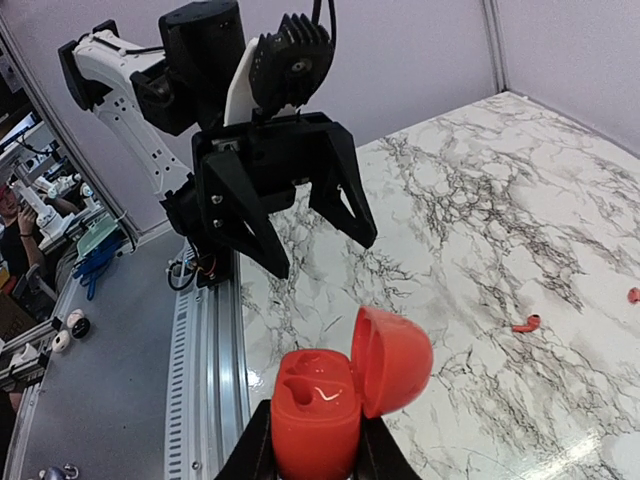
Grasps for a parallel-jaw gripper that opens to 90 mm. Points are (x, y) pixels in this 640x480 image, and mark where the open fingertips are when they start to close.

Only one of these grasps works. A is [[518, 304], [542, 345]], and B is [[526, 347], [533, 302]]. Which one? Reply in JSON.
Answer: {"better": "A", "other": "slips"}

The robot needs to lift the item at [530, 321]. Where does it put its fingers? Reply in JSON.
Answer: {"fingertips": [[518, 308], [544, 341]]}

